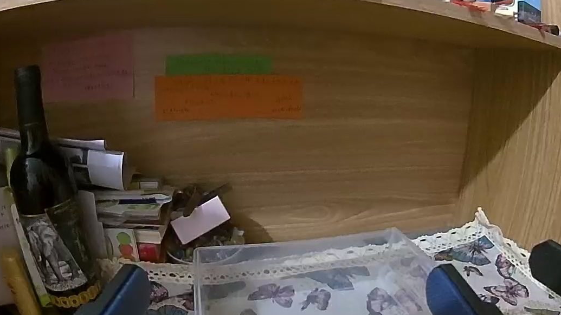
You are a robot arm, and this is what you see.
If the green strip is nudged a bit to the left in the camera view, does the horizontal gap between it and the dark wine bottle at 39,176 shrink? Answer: Yes.
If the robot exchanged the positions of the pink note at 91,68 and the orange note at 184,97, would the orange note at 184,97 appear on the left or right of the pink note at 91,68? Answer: Left.
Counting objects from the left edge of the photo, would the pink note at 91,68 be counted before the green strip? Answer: Yes.
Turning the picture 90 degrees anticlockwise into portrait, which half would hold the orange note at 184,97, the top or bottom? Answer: Bottom.
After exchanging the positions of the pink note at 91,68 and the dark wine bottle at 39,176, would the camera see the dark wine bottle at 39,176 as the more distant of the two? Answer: Yes.
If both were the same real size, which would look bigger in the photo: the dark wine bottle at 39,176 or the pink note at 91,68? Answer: The dark wine bottle.
